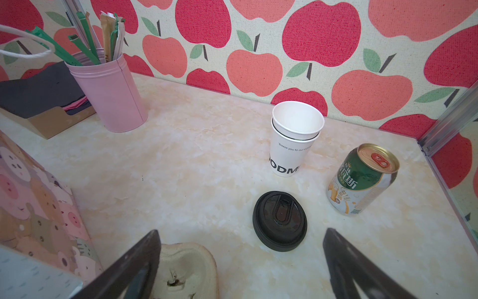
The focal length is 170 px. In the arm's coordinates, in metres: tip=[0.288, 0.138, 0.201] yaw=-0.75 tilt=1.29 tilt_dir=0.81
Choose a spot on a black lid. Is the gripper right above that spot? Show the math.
Black lid: pixel (279, 219)
Spot straight below the gripper: (235, 294)
Gap right in the picture ≈ 0.069 m
Gap up in the picture ≈ 0.081 m
Picture right, in the arm's axes = (cos(yaw), sin(yaw)) = (cos(-0.75), sin(-0.75)) = (0.732, -0.682)
Picture up, in the arm's axes = (-sin(yaw), cos(yaw)) = (0.682, 0.732)
Move = gap right * picture right + gap up * picture up = 0.069 * (0.732, -0.682) + 0.081 * (0.682, 0.732) = (0.106, 0.012) m
New position = tip + move = (0.288, 0.138) + (0.106, 0.012) = (0.394, 0.150) m
Distance to move = sqrt(0.106^2 + 0.012^2) = 0.107 m
Lined up (within 0.02 m)? 0.107 >= 0.02, so no
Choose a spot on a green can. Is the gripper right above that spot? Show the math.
Green can: pixel (367, 171)
Spot straight below the gripper: (235, 294)
Gap right in the picture ≈ 0.184 m
Gap up in the picture ≈ 0.110 m
Picture right, in the arm's axes = (cos(yaw), sin(yaw)) = (cos(-0.75), sin(-0.75)) = (0.732, -0.682)
Picture up, in the arm's axes = (-sin(yaw), cos(yaw)) = (0.682, 0.732)
Move = gap right * picture right + gap up * picture up = 0.184 * (0.732, -0.682) + 0.110 * (0.682, 0.732) = (0.210, -0.045) m
New position = tip + move = (0.288, 0.138) + (0.210, -0.045) = (0.498, 0.093) m
Distance to move = sqrt(0.210^2 + (-0.045)^2) = 0.215 m
Lined up (within 0.02 m)? 0.215 >= 0.02, so no
